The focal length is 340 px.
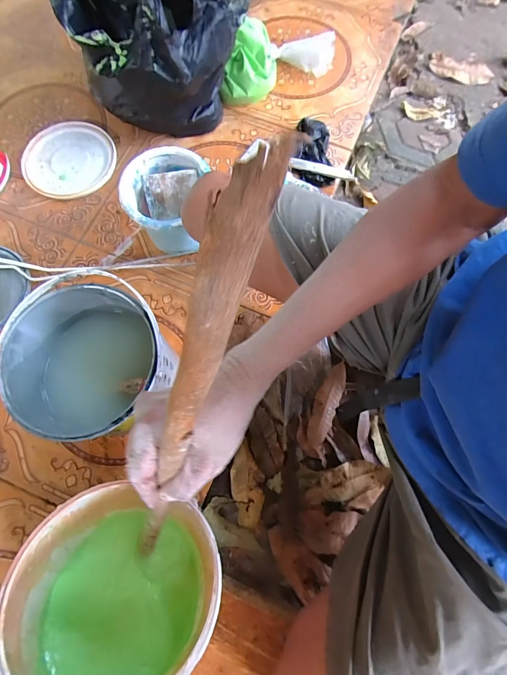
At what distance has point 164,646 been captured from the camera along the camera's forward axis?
0.403 meters

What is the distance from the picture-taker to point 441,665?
30.6cm

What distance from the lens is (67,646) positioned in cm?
39.9

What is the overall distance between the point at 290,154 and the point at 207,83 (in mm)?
193

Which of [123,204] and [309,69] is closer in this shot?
[123,204]

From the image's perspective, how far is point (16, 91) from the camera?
2.395ft

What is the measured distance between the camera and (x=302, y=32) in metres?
0.790

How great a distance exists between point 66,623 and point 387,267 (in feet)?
1.755

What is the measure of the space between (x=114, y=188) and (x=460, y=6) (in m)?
0.972

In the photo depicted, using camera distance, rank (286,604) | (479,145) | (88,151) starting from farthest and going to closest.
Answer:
(88,151), (286,604), (479,145)

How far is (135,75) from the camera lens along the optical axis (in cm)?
55.2

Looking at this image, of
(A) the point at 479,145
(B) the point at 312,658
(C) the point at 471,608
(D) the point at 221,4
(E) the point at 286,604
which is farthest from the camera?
(D) the point at 221,4

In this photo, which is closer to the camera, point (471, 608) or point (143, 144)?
point (471, 608)

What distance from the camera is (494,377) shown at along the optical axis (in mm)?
252

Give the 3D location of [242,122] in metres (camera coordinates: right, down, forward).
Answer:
(-0.024, -0.453, 0.707)

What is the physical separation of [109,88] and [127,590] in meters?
0.768

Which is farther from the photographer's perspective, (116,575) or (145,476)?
(116,575)

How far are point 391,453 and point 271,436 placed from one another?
0.226 meters

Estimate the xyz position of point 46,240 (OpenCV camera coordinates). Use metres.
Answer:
(-0.388, -0.182, 0.631)

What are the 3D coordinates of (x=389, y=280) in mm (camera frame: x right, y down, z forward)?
(104, -44, 259)

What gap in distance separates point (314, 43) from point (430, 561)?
93.9cm

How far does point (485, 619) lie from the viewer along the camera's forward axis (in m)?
0.294

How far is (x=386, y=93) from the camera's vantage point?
76.0cm
